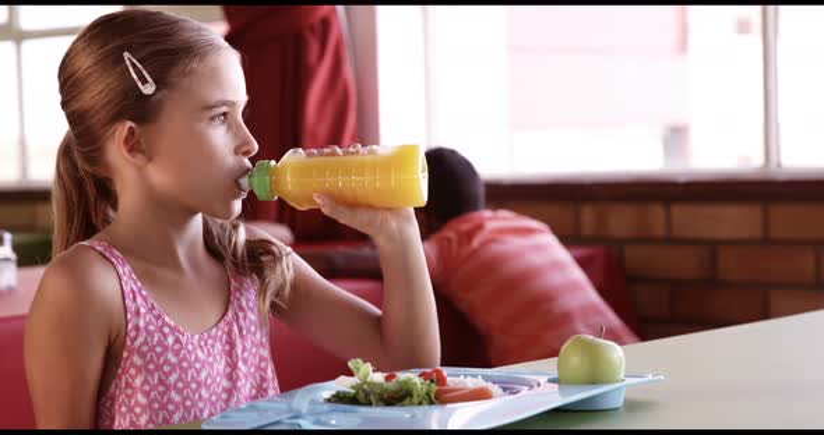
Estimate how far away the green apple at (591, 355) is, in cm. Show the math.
Endpoints: (557, 357), (625, 357)
Physical size ≈ 6.0 cm
Apparent size = 625 - 557 = 68 px
Focal length ≈ 1310 px
Depth = focal length * physical size / apparent size = 1310 * 6.0 / 68 = 115.6 cm
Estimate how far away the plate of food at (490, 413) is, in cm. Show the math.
Endpoints: (201, 425), (661, 376)
Physical size ≈ 37.4 cm
Apparent size = sqrt((661 - 201)^2 + (425 - 376)^2) = 463 px
Depth = focal length * physical size / apparent size = 1310 * 37.4 / 463 = 105.8 cm
